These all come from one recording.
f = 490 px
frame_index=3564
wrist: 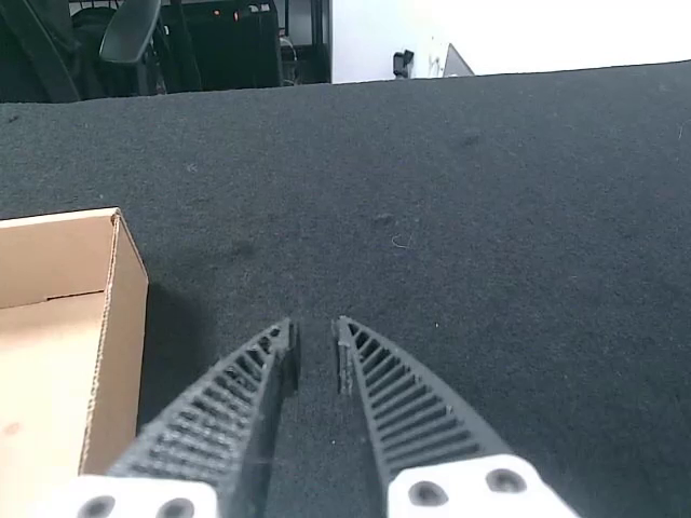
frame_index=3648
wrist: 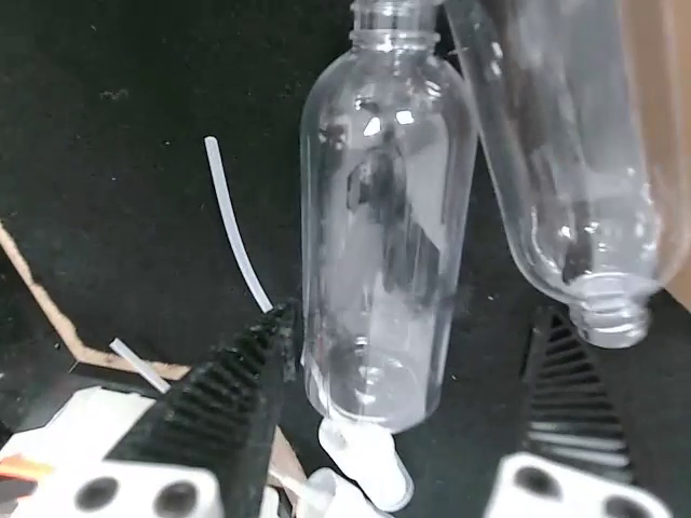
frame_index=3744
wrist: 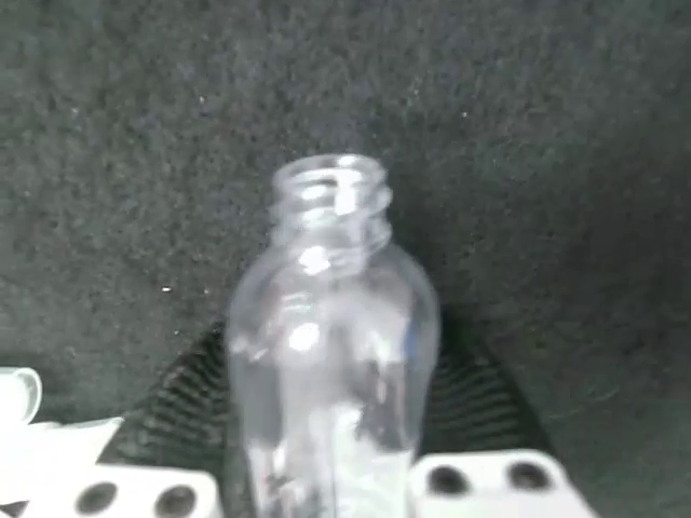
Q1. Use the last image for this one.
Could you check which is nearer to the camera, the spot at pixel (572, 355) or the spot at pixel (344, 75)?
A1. It looks like the spot at pixel (344, 75) is nearer.

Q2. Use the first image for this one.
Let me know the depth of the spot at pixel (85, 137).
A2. 34.2 centimetres.

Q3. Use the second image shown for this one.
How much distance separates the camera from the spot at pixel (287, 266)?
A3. I'd estimate 16.8 centimetres.

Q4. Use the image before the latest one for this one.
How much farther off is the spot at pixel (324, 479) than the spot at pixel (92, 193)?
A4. 4.5 centimetres behind.

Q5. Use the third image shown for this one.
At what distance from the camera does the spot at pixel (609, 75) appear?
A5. The spot at pixel (609, 75) sits about 9.3 centimetres away.

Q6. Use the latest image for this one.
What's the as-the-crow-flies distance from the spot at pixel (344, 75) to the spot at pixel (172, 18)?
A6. Best guess: 3.5 centimetres.

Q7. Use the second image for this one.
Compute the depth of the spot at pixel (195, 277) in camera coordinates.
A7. 17.2 centimetres or so.

